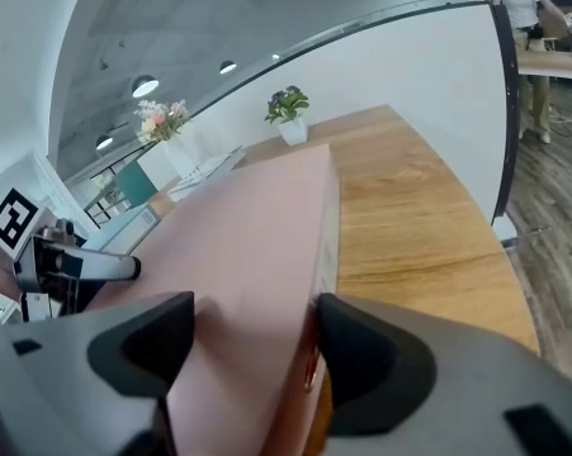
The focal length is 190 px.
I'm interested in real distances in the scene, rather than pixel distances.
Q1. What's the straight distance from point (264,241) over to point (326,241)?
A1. 4 centimetres

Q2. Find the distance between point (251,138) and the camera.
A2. 68 centimetres

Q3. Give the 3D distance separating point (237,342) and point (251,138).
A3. 73 centimetres

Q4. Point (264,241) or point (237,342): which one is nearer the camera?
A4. point (237,342)

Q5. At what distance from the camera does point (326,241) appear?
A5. 12 centimetres

